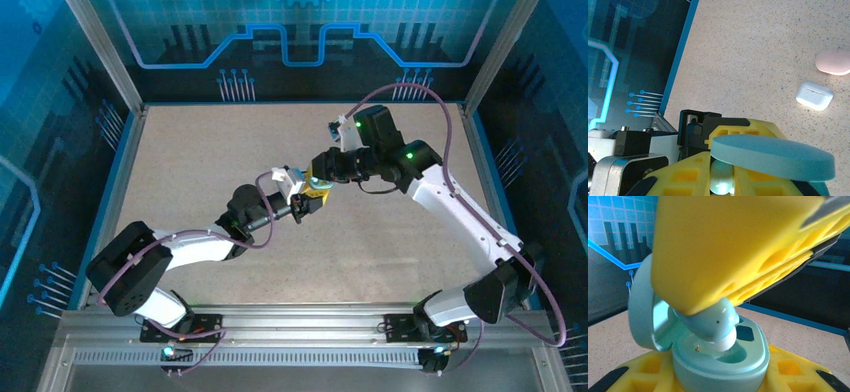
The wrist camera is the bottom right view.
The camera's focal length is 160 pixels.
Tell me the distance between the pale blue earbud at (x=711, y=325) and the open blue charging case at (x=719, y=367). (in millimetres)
17mm.
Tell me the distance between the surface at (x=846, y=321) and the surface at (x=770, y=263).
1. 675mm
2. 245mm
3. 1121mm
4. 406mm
1
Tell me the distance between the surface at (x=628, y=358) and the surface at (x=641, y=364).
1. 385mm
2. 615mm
1
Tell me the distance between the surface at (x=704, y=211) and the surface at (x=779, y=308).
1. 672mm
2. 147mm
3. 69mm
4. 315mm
1
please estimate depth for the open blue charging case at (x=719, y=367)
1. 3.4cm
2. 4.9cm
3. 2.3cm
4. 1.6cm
2
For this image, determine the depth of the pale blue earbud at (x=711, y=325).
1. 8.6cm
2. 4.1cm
2
